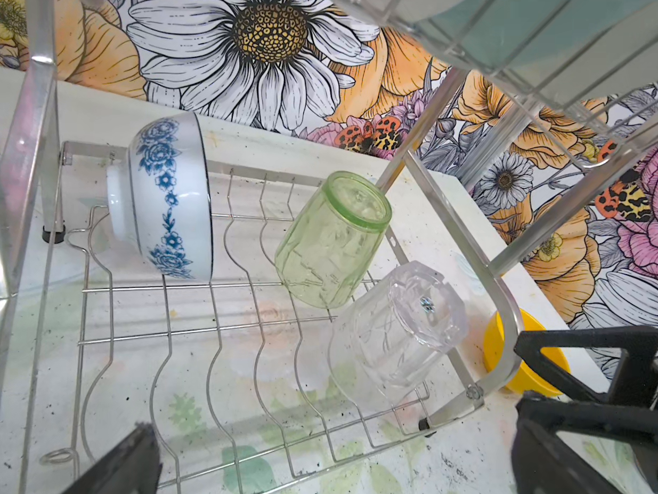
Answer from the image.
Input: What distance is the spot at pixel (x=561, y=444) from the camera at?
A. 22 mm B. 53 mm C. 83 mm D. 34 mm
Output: C
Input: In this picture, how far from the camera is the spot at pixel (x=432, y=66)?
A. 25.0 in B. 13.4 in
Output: A
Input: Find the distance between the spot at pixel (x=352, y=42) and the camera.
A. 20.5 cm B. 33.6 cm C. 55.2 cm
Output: C
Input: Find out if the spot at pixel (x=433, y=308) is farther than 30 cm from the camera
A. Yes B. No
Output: B
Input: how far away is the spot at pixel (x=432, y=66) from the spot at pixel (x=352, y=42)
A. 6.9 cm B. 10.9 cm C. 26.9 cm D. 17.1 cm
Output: D
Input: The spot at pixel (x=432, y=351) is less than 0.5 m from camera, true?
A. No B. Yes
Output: B
